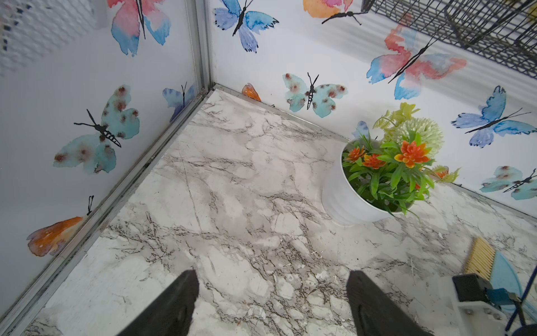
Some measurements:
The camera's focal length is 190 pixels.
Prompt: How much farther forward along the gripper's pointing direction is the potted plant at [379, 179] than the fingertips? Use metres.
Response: 0.162m.

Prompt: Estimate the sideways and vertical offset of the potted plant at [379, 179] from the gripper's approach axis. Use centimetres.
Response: Right: 14.8cm, then down: 3.6cm.

